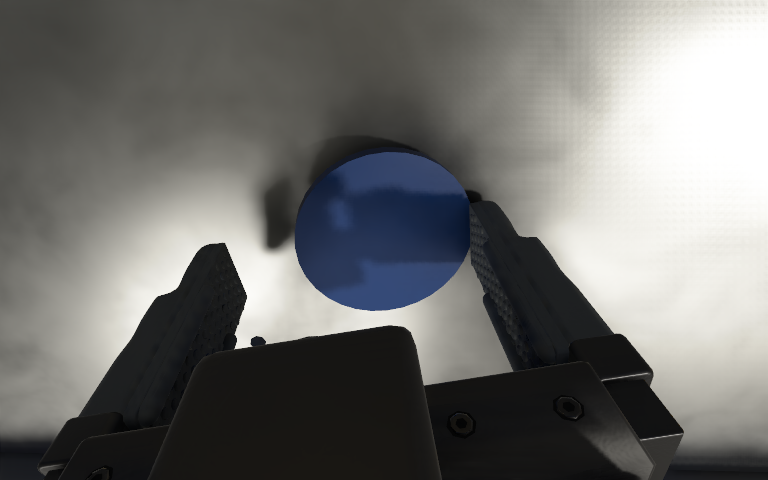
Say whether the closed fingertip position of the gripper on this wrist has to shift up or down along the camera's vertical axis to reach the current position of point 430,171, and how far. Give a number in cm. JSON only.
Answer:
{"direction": "up", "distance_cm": 2.9}

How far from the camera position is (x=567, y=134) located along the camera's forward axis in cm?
14.2

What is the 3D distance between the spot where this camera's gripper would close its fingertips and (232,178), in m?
0.06

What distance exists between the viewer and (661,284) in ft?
0.55

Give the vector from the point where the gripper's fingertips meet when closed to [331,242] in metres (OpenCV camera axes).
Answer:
(-0.007, -0.004, -0.009)

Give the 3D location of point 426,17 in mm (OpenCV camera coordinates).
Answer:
(14, -73, 129)

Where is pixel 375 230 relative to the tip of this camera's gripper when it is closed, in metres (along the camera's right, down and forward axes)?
(0.009, -0.008, -0.008)

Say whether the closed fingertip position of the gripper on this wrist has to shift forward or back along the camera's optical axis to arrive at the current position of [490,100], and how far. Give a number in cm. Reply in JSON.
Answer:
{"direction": "back", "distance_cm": 1.9}

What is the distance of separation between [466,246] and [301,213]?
0.220ft

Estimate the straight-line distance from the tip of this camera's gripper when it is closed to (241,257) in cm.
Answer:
5.6

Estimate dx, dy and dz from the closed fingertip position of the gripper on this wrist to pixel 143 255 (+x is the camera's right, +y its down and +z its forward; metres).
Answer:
(-0.099, 0.002, 0.024)

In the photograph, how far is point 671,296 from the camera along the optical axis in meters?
0.17

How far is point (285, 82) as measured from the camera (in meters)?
0.14

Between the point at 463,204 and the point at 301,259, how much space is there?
66mm

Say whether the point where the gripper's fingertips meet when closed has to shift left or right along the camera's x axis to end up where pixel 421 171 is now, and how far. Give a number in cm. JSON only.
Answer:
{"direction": "right", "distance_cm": 2.6}

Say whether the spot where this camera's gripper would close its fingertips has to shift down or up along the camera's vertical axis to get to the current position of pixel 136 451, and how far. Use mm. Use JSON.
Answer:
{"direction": "down", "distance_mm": 32}

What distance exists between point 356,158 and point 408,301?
0.07 m

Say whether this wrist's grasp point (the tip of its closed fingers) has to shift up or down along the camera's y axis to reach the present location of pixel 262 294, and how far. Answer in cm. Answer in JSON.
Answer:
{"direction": "down", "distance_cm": 2.1}

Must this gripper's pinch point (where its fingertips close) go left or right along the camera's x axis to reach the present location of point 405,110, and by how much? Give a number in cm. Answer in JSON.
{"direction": "right", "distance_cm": 2.0}

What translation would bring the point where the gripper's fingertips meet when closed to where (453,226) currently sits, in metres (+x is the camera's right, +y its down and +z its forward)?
(0.040, -0.010, -0.004)
